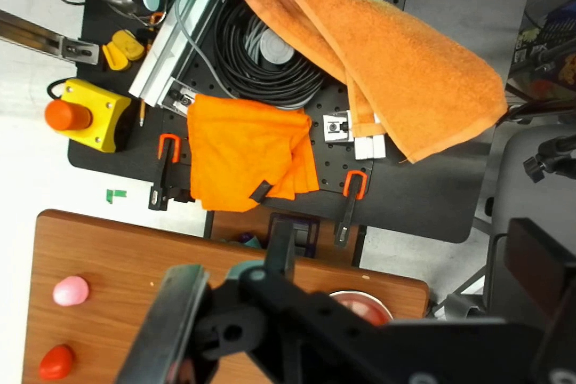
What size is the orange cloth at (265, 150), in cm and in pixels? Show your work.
Physical span ≈ 16.4 cm
Edge pixels: (192, 154), (312, 149)
Span in pixels = √((312 - 192)² + (154 - 149)²) = 120 px
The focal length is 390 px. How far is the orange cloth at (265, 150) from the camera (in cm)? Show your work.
Distance from the camera = focal length × physical span / span in pixels = 390 × 16.4 / 120 = 53.3 cm
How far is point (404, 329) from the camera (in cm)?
8.5
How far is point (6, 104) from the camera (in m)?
1.373
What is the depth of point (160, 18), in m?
0.538
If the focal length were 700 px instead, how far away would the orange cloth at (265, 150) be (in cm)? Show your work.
Distance from the camera = focal length × physical span / span in pixels = 700 × 16.4 / 120 = 95.7 cm
